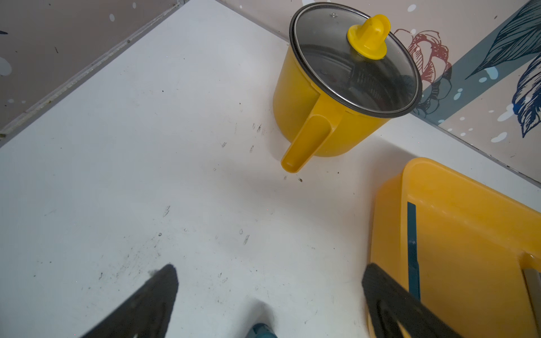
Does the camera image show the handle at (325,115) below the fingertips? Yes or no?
No.
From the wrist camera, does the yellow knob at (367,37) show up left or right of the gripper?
Right, I think.
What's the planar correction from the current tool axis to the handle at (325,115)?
Move 5.4 centimetres right and 4.5 centimetres up.
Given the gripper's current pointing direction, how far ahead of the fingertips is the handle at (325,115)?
Something like 12.0 centimetres.
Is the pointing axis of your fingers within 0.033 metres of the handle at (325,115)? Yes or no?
No
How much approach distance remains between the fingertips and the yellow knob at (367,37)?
17.1 centimetres in the pointing direction.
